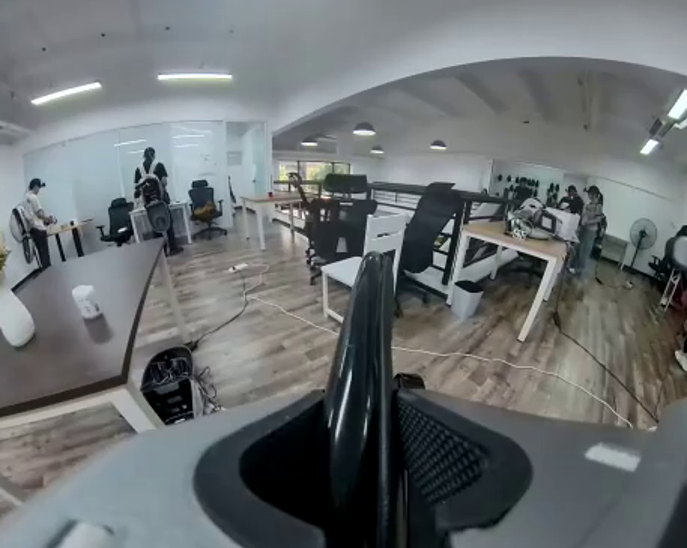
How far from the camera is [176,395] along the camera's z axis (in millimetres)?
981

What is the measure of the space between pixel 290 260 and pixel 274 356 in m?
1.802

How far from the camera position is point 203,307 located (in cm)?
194.5

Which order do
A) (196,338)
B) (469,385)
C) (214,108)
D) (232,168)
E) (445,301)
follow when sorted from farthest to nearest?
(232,168) → (214,108) → (445,301) → (196,338) → (469,385)

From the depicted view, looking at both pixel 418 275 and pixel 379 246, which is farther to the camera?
pixel 418 275

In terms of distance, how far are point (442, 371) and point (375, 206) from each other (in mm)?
1333

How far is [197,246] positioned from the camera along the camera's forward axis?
369.5 cm

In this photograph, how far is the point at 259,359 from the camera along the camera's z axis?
1388mm

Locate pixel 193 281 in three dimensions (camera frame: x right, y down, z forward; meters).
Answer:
(-1.775, 0.081, 2.436)

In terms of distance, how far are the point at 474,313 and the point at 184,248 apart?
449.3 cm

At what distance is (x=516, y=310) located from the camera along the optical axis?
1.912 m

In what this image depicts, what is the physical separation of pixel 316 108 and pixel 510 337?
417.3 cm

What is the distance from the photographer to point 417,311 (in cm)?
193.4

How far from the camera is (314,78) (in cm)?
317.8

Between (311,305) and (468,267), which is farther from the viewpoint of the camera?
(468,267)

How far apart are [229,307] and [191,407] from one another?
1088 mm

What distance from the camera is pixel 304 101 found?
358.8 cm

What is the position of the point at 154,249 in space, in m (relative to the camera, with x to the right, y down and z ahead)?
(-0.994, -0.130, 1.008)

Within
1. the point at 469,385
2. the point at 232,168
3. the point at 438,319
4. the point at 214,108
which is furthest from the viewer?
the point at 232,168

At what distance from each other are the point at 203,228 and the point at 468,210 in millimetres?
4854

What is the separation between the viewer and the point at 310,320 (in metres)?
1.809

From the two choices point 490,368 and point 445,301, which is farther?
point 445,301

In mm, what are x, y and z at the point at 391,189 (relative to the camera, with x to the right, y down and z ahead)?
(550, -985, 2517)
